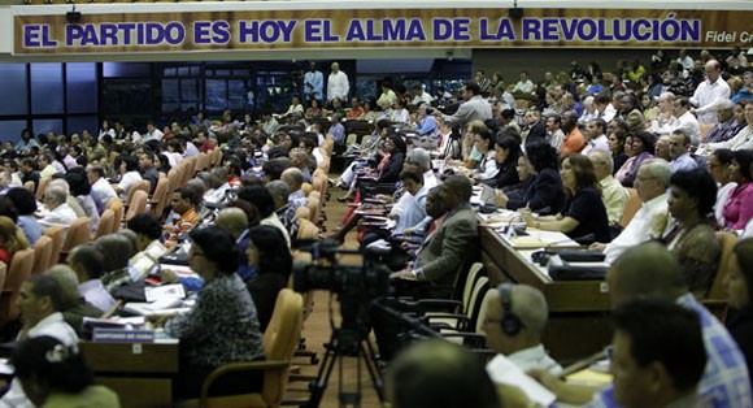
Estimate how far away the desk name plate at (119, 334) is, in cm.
466.6
